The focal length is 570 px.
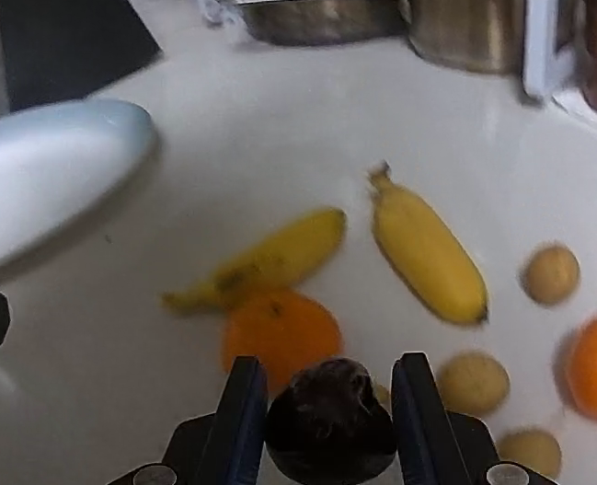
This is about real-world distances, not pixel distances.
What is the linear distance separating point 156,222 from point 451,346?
7.45 inches

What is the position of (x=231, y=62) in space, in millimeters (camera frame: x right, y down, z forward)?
(-66, -174, 530)

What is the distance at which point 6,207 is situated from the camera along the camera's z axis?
368mm

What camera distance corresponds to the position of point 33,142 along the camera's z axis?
17.03 inches

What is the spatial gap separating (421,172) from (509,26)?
17.0 cm

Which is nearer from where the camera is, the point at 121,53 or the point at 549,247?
the point at 549,247

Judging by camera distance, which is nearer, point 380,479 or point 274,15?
point 380,479

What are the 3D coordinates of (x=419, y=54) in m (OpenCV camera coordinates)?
(0.107, -0.168, 0.483)

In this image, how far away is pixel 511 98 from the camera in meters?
0.407

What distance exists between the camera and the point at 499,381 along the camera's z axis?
19.7 cm

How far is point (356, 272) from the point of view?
0.919 ft

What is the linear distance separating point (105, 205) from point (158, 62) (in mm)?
259

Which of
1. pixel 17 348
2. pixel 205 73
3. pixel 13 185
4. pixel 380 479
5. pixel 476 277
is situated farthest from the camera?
pixel 205 73

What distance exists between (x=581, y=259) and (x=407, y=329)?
10.2cm

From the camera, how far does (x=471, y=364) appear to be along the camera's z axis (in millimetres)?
201

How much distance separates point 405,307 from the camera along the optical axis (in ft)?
0.845

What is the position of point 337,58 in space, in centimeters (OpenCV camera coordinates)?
(3.5, -16.9, 50.4)

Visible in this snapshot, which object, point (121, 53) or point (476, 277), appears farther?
point (121, 53)

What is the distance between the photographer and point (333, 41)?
52.1 cm

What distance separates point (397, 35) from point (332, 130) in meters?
0.200

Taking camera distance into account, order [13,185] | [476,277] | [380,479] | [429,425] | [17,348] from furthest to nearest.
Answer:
[13,185]
[17,348]
[476,277]
[380,479]
[429,425]

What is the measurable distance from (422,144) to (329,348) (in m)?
0.198

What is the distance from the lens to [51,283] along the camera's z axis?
302mm
